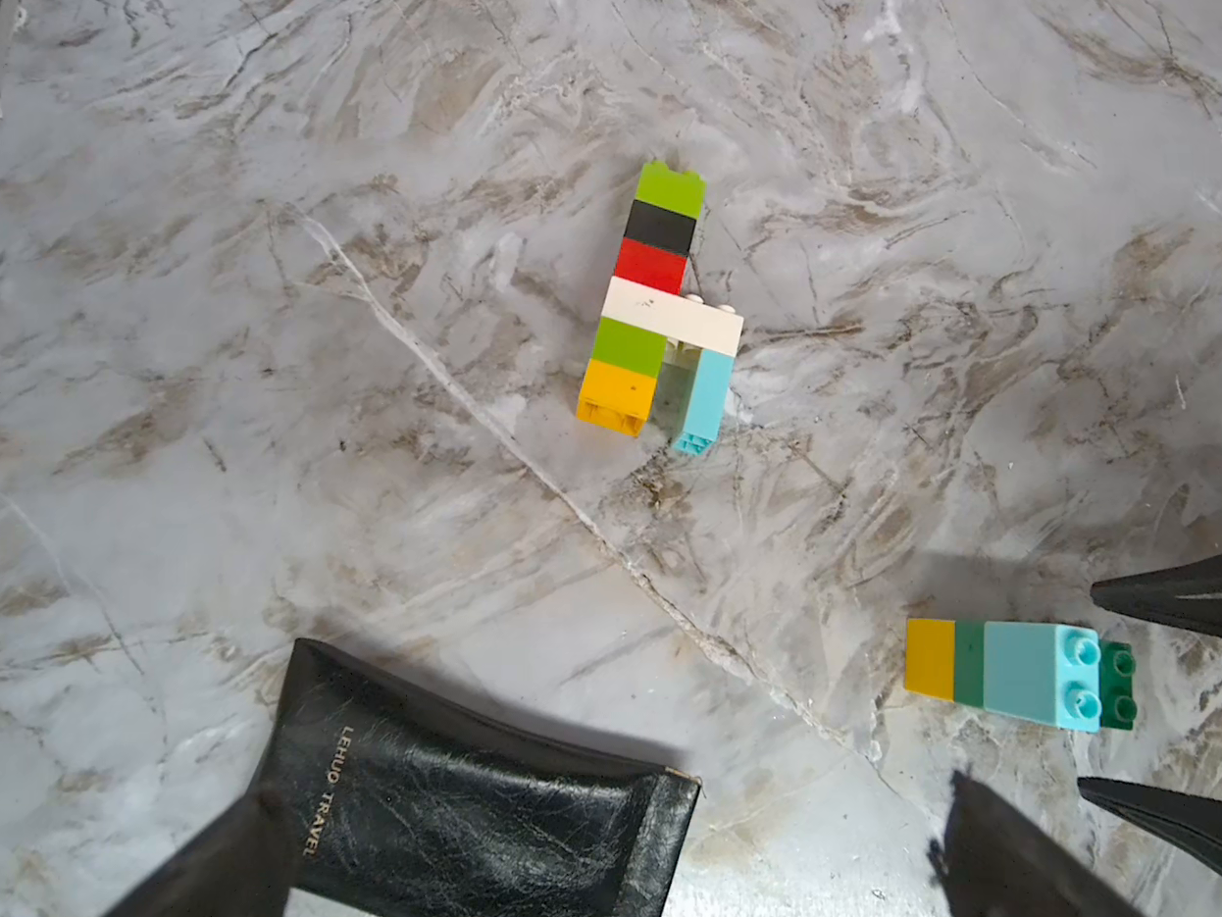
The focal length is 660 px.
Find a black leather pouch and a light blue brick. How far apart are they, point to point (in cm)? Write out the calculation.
Black leather pouch: at (505, 840), depth ≈ 26.7 cm
Light blue brick: at (1042, 660), depth ≈ 24.4 cm
Offset in the image plane ≈ 21.6 cm
Depth offset = 26.7 - 24.4 = 2.3 cm
Total distance = √(offset in the image plane² + depth offset²) = √(21.6² + 2.3²) = 21.7 cm
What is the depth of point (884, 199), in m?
0.369
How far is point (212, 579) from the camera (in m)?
0.294
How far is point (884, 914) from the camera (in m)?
0.295
